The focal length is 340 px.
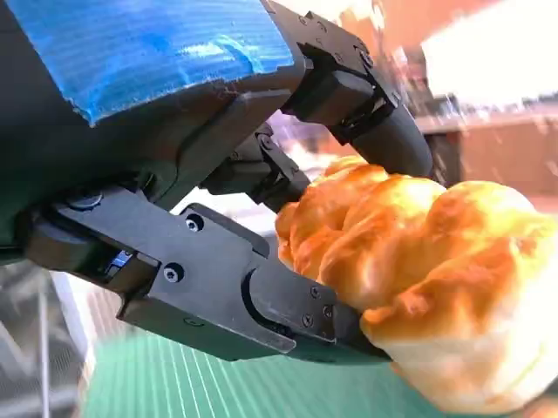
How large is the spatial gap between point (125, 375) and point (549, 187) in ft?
7.922

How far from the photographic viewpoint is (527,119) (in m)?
2.053

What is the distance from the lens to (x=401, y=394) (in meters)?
0.244

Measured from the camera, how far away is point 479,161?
2.441 m

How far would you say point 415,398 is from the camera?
237 mm

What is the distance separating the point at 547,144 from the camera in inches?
77.02

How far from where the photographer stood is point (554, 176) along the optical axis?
193.8 centimetres

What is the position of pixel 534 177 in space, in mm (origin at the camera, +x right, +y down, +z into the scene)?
(1557, -207, 2058)

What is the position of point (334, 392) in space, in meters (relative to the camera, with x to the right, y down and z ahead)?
(0.042, 0.136, 0.255)

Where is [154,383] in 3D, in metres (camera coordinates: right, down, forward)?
(-0.107, 0.150, 0.294)

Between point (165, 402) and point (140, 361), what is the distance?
76mm

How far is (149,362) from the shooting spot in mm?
326

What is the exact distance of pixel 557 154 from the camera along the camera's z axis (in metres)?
1.910

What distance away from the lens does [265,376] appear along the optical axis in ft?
0.931

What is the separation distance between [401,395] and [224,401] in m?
0.131
